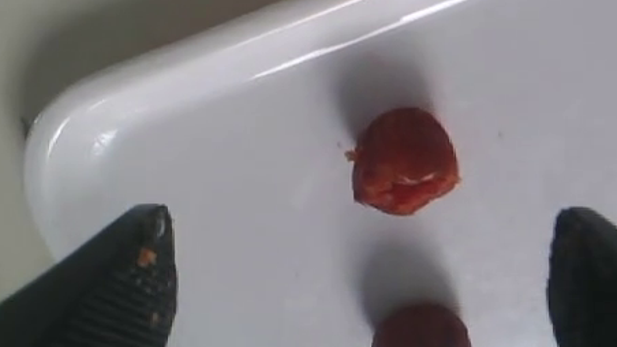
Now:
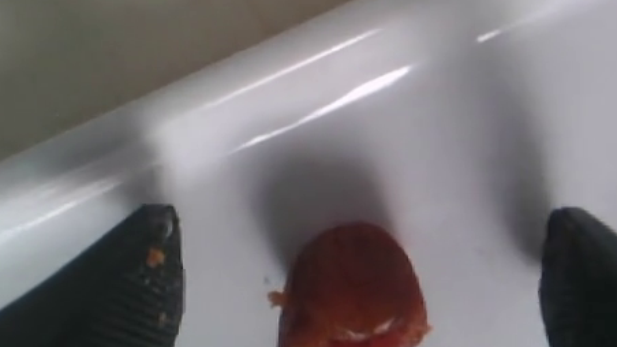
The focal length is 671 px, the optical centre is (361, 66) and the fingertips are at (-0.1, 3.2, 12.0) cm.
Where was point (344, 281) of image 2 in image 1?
[402, 145]
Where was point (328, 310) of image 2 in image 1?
[389, 164]
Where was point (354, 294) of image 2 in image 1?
[408, 154]
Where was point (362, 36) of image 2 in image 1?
out of view
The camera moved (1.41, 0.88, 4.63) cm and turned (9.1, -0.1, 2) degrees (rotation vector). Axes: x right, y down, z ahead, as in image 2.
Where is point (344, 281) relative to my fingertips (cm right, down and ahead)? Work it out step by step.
Match in image 1: (402, 145)
Lens distortion: small
Corrected for the turn = (402, 145) rotated by (-9.1, 0.1, -2) degrees = (409, 254)
Disparity in x = 409 - 344 = 65 px
Pixels from centre = 409 - 361 = 48 px
Depth = (focal length * move right - pixels from centre * move ahead) / disparity = (671 * 1.41 - 48 * 4.63) / 65 = (946.11 - 222.24) / 65 = 723.87 / 65 = 11.1 cm
Right of the camera = (x - centre x) * depth / focal length = (344 - 361) * 11.1 / 671 = -0.3 cm
Down from the camera = (y - centre y) * depth / focal length = (281 - 66) * 11.1 / 671 = 3.6 cm
Offset = (right, down, depth) - fingertips = (-0.3, 3.6, 11.1) - (-0.1, 3.2, 12.0) = (-0.2, 0.4, -0.9) cm
Is that point where the fingertips would close? yes
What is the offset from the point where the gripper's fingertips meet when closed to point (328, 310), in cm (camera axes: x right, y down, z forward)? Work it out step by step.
Match in image 1: (389, 164)
Lens distortion: small
Corrected for the turn = (389, 164) rotated by (-9.1, 0.1, -2) degrees = (397, 275)
Disparity in x = 397 - 328 = 69 px
Pixels from centre = 397 - 361 = 36 px
Depth = (focal length * move right - pixels from centre * move ahead) / disparity = (671 * 1.41 - 36 * 4.63) / 69 = (946.11 - 166.68) / 69 = 779.43 / 69 = 11.3 cm
Right of the camera = (x - centre x) * depth / focal length = (328 - 361) * 11.3 / 671 = -0.6 cm
Down from the camera = (y - centre y) * depth / focal length = (310 - 66) * 11.3 / 671 = 4.1 cm
Offset = (right, down, depth) - fingertips = (-0.6, 4.1, 11.3) - (-0.1, 3.2, 12.0) = (-0.5, 0.9, -0.7) cm
Is that point where the fingertips would close? yes
